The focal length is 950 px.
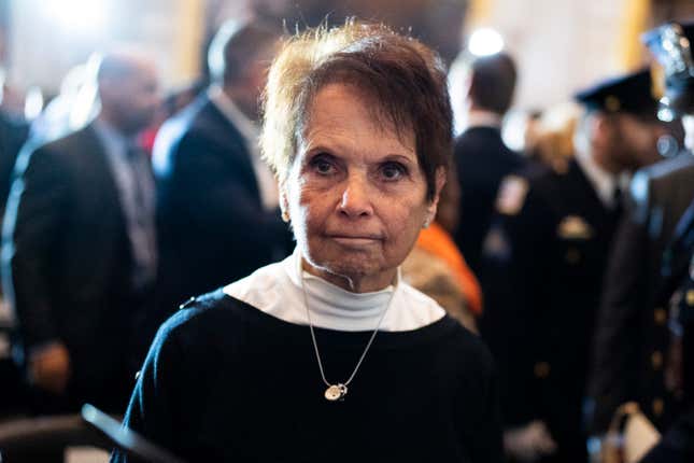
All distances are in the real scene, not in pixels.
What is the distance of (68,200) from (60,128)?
1.62 metres

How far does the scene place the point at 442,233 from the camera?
2.98m

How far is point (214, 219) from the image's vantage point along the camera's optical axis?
10.6ft

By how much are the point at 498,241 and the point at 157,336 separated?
3.35 meters

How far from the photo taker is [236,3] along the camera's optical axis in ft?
32.5

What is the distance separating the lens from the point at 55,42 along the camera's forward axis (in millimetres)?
9523

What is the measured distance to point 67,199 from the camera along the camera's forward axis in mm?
3748

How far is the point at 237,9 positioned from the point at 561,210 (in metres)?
6.29

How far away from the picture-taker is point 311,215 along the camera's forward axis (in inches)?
63.2

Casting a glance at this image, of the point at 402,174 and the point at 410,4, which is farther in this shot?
the point at 410,4

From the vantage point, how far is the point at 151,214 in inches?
162

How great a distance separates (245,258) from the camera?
10.3 ft

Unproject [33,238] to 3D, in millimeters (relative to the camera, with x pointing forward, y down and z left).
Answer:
(3646, 27, 1206)

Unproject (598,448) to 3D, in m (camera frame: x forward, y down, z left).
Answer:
(3.59, 0.82, -0.96)

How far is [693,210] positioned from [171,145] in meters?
1.79

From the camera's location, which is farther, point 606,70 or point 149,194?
point 606,70

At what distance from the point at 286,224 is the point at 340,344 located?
1378 mm

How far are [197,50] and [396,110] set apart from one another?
8865mm

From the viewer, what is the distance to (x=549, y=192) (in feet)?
14.6

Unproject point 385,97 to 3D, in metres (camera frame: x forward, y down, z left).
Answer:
(1.61, -0.23, -0.07)

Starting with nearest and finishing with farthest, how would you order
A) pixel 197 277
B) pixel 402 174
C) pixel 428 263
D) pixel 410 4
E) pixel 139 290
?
1. pixel 402 174
2. pixel 428 263
3. pixel 197 277
4. pixel 139 290
5. pixel 410 4

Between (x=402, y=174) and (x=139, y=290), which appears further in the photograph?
(x=139, y=290)

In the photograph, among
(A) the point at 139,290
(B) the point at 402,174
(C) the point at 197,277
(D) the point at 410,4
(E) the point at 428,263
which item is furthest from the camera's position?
(D) the point at 410,4
